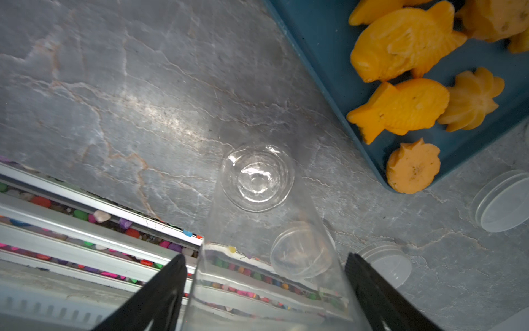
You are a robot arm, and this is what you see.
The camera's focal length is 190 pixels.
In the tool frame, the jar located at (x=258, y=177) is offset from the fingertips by 1 cm left, 1 cm up and 7 cm forward.
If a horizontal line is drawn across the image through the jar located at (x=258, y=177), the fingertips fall below it.
